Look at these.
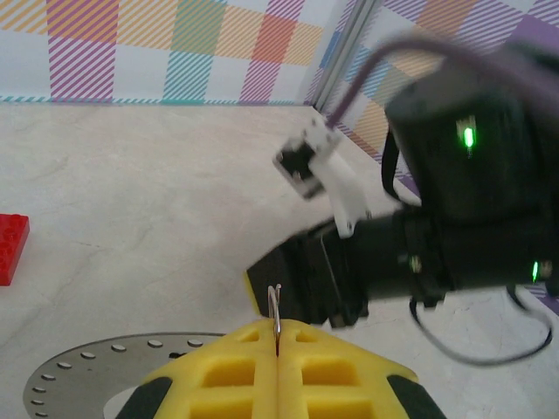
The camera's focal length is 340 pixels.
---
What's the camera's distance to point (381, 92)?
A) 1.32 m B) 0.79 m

B

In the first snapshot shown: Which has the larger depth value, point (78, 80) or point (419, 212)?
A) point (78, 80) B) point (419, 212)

A

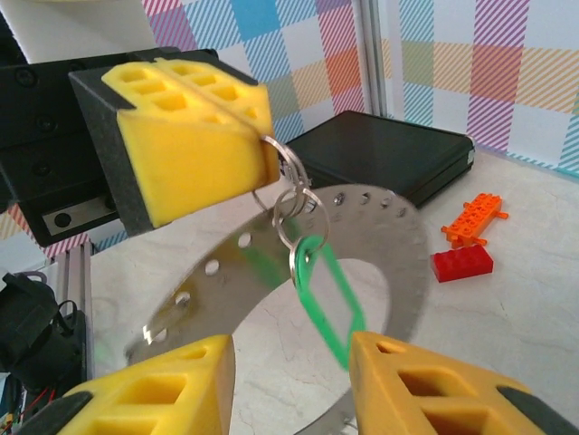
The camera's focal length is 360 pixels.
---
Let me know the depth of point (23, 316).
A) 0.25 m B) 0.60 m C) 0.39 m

C

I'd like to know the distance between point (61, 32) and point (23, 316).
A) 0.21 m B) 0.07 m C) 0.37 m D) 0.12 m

C

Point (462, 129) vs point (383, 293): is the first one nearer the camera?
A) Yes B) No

B

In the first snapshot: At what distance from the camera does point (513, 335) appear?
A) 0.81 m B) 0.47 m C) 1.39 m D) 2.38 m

B

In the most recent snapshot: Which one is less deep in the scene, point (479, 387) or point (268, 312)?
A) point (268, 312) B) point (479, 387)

B

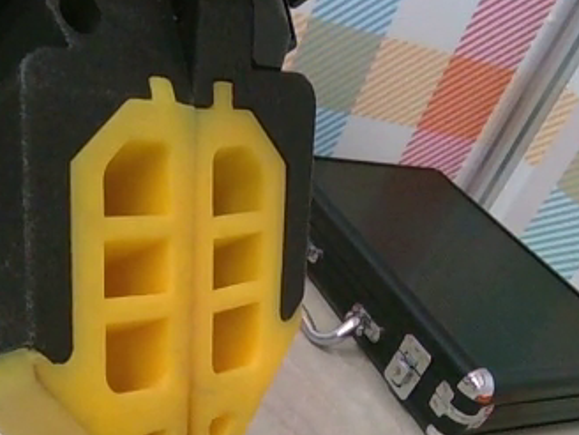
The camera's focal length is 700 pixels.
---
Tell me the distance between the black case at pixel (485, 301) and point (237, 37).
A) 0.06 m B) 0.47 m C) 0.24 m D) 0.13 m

B

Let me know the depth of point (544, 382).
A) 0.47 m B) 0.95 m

A

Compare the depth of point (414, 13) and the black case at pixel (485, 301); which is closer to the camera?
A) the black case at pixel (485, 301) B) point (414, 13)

A

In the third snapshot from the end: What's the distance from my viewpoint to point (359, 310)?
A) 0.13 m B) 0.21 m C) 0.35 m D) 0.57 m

B

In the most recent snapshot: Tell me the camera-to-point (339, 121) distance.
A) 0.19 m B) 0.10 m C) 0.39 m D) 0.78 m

D

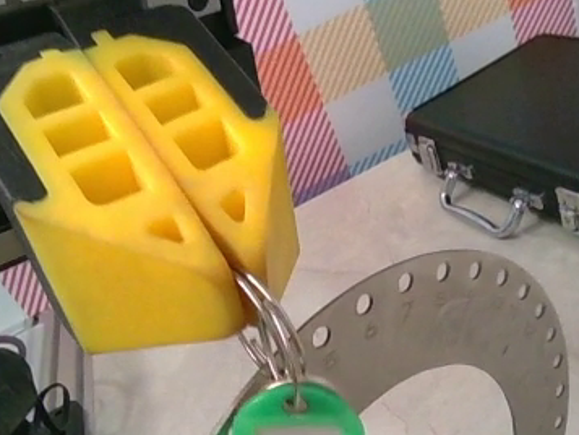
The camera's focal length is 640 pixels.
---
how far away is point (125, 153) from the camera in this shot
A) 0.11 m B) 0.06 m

A

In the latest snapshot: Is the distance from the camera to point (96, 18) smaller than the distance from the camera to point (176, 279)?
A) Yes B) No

B

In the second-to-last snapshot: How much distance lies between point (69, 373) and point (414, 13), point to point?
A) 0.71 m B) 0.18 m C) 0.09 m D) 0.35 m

A

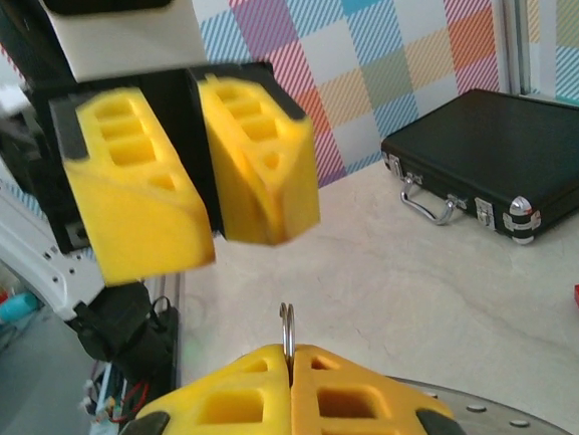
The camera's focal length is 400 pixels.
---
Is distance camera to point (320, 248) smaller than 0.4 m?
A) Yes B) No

B

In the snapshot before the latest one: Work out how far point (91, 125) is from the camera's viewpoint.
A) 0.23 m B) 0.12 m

B

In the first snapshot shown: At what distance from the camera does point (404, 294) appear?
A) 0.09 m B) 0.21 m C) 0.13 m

B

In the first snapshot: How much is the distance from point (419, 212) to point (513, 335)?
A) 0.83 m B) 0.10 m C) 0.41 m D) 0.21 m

C

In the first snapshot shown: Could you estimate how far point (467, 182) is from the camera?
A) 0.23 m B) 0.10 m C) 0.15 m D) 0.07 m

C

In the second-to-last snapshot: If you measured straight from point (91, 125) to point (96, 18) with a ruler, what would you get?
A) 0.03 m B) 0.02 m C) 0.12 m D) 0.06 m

A

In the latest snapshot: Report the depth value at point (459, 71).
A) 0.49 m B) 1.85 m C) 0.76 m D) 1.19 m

C

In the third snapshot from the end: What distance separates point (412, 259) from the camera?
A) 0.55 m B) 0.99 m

A

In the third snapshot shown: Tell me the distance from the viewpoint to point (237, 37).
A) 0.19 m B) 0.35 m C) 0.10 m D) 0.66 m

C

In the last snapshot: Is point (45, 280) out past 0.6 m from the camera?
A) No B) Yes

A

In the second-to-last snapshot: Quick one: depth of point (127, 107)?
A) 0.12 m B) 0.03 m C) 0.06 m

A

